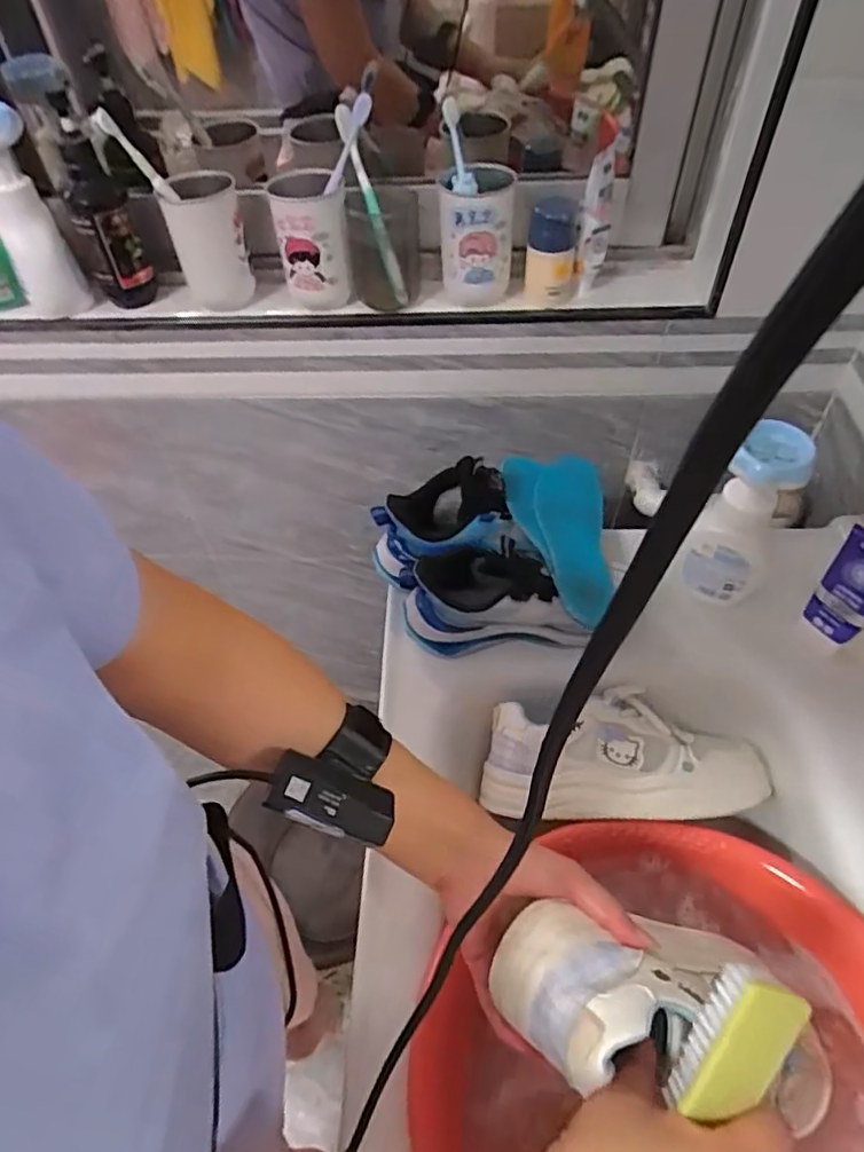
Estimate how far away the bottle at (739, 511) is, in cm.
62.1
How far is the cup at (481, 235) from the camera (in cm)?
69.8
